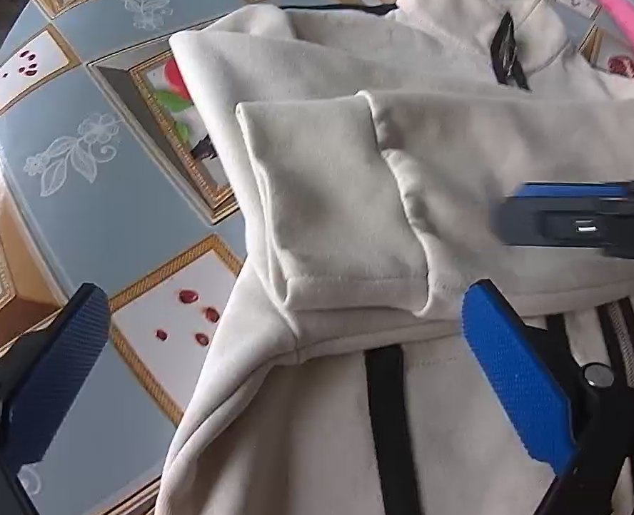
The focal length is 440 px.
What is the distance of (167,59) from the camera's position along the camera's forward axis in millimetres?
243

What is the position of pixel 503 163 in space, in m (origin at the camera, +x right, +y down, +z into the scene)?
(0.120, -0.055, 0.257)

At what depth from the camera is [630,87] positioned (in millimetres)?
360

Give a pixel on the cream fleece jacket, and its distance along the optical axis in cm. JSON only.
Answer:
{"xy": [427, 155], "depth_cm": 22.6}

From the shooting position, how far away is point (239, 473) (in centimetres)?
14.4

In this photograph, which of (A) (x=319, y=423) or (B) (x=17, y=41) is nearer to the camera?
(A) (x=319, y=423)

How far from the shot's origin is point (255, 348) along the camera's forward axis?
15.6 centimetres

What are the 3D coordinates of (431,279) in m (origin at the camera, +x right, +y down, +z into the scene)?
(0.050, 0.011, 0.189)

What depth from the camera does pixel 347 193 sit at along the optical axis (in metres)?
0.204

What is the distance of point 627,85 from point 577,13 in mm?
168

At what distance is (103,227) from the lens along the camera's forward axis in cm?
18.5

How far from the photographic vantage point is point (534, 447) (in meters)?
0.077

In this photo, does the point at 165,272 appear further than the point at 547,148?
No

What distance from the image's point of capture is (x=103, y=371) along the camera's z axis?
0.159 metres

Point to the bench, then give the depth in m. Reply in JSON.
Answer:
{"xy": [112, 56], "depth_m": 0.232}

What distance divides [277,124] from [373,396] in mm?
137

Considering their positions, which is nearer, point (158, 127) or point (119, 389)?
point (119, 389)

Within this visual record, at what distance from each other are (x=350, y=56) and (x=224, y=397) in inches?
8.49

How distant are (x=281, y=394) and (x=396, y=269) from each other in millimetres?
69
